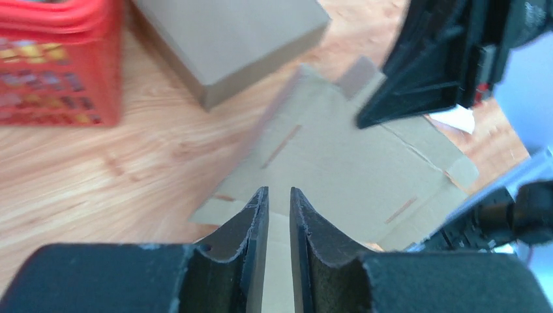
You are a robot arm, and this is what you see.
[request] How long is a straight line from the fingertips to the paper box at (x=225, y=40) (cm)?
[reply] 31.8cm
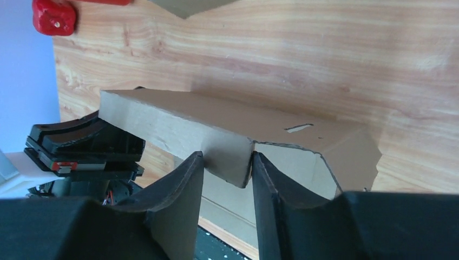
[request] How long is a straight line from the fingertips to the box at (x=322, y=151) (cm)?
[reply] 6.3cm
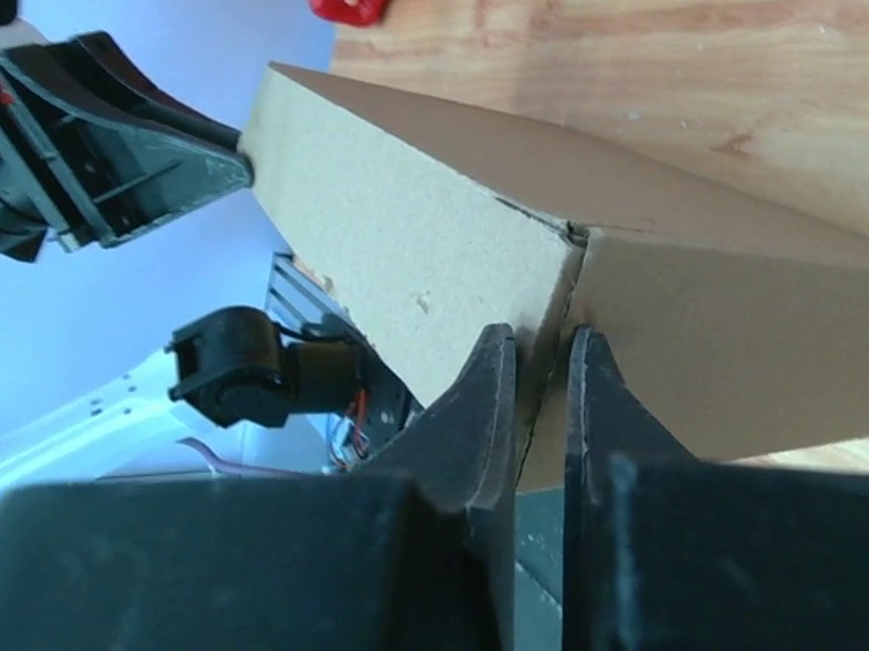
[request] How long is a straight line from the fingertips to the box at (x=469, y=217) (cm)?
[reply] 3.2cm
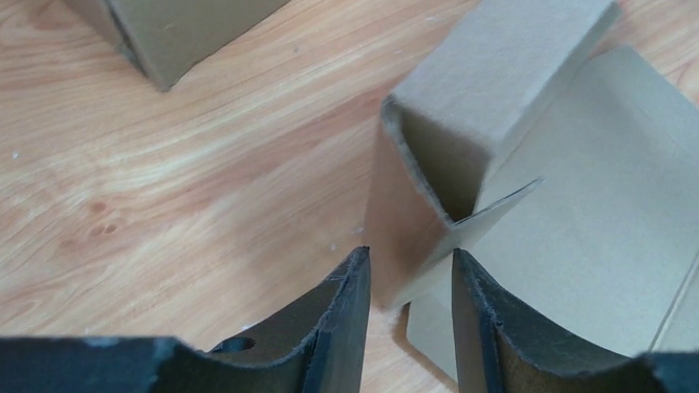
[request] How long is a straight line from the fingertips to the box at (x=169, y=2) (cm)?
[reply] 14.7cm
